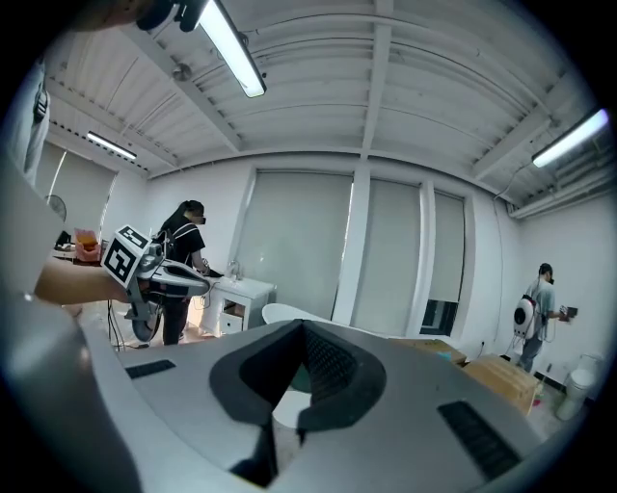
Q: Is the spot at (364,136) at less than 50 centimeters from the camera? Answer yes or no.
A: no
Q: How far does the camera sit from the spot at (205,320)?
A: ~129.3 centimeters
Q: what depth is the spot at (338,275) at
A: ~175.8 centimeters
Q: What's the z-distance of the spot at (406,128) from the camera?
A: ~115.9 centimeters
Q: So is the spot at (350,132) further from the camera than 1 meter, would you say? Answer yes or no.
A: yes
